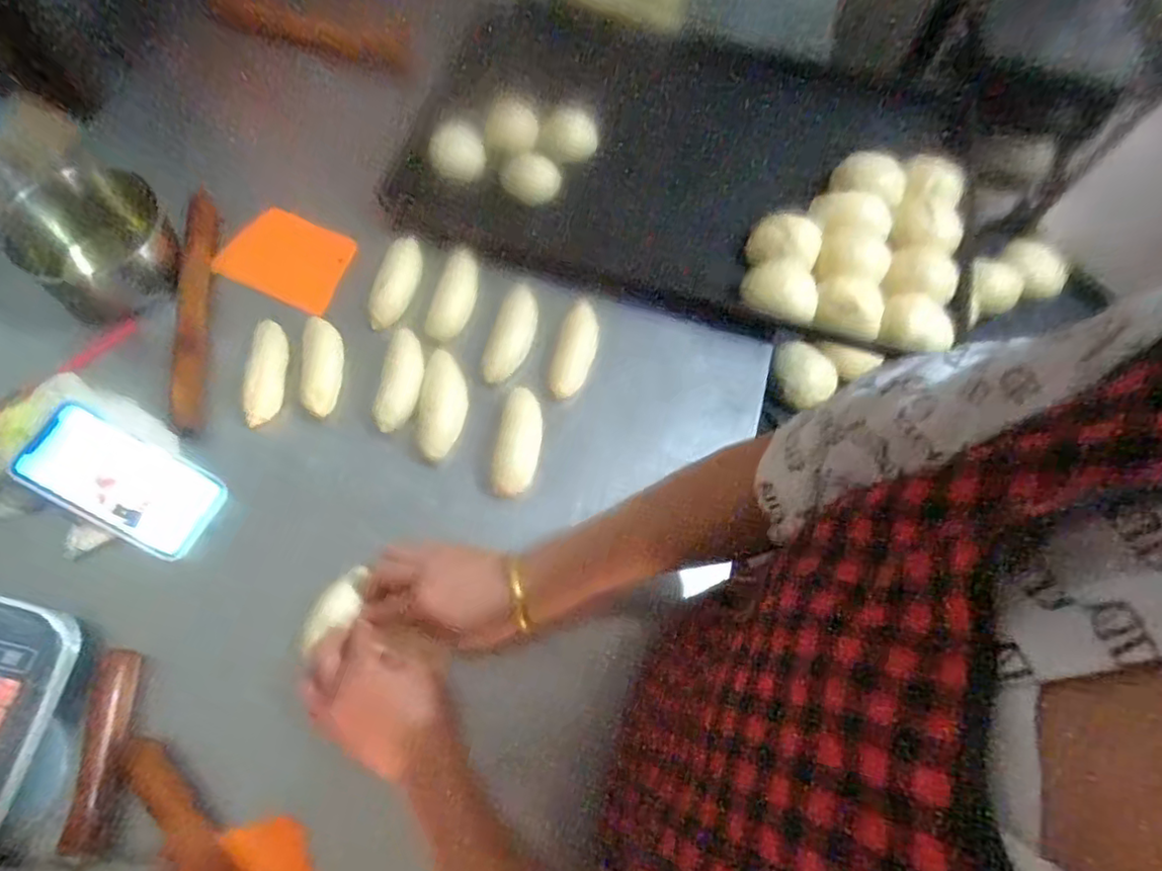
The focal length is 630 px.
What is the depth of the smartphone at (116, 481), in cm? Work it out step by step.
Opposite edges: (34, 435), (205, 529)
Real size across the view ≈ 16.1 cm
Apparent size = sqrt((205 - 34)^2 + (529 - 435)^2) = 195 px
Depth = focal length * real size / apparent size = 630 * 16.1 / 195 = 52.0 cm
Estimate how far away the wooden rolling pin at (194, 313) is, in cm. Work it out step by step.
Opposite edges: (204, 189), (184, 436)
Real size across the view ≈ 23.5 cm
Apparent size = sqrt((204 - 184)^2 + (436 - 189)^2) = 248 px
Depth = focal length * real size / apparent size = 630 * 23.5 / 248 = 59.7 cm
